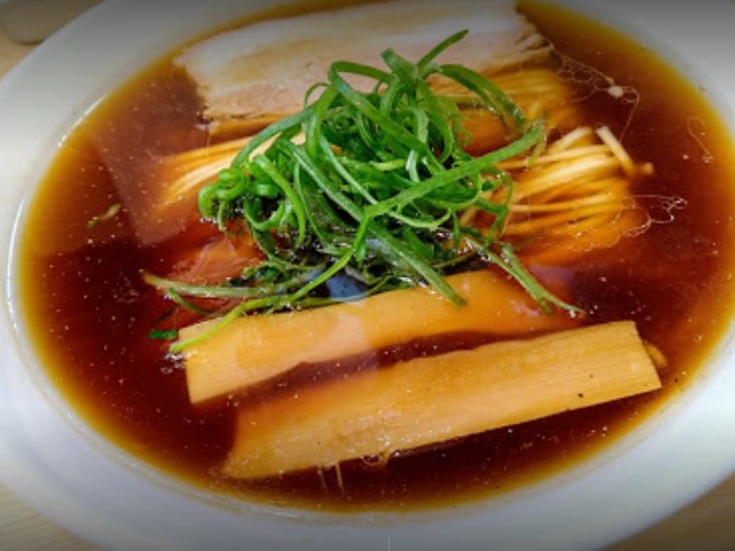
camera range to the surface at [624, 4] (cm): 39.5
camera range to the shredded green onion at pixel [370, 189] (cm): 33.7
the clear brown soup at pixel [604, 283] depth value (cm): 34.3
